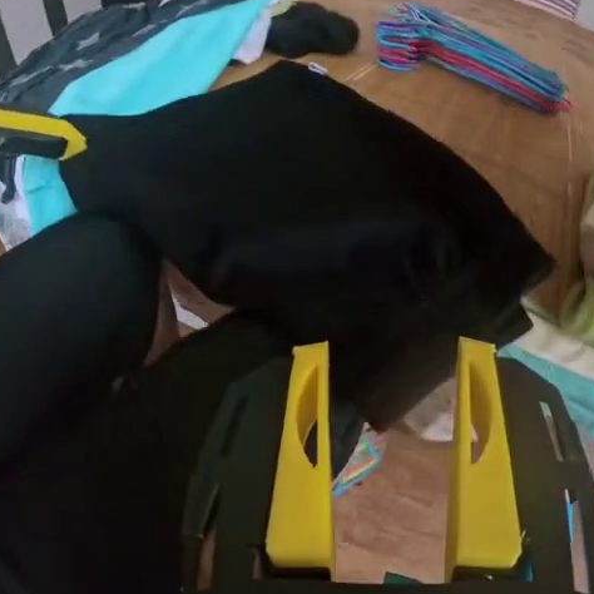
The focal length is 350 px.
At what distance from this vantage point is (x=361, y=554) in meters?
0.701

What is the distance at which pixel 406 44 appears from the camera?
22.71 inches

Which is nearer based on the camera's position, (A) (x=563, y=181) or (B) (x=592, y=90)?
(A) (x=563, y=181)

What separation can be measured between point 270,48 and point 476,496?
2.865 ft

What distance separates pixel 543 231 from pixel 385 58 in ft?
1.625

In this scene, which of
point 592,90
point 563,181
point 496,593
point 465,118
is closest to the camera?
point 496,593

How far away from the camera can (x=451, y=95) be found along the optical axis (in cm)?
55.7

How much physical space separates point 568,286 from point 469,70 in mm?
545

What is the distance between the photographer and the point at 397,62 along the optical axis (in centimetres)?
60.9

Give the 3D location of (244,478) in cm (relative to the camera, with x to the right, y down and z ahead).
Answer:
(-1.3, 3.9, 7.3)

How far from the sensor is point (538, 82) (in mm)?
489

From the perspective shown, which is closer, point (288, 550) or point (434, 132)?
point (288, 550)

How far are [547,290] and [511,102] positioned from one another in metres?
0.485

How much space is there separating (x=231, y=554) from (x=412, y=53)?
0.805m

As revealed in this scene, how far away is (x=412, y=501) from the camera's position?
74.9 centimetres

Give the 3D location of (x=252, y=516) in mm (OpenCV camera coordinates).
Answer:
(-11, 44, 64)

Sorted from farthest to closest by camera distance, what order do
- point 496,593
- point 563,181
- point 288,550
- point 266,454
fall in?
point 563,181
point 266,454
point 288,550
point 496,593

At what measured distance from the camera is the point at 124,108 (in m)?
0.533

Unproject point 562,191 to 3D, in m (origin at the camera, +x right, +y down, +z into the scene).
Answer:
(0.370, -0.172, 0.403)

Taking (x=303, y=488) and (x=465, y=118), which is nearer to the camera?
(x=303, y=488)

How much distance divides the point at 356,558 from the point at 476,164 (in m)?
0.878

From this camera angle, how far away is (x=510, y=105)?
55.0 cm

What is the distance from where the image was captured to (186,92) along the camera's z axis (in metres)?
0.577
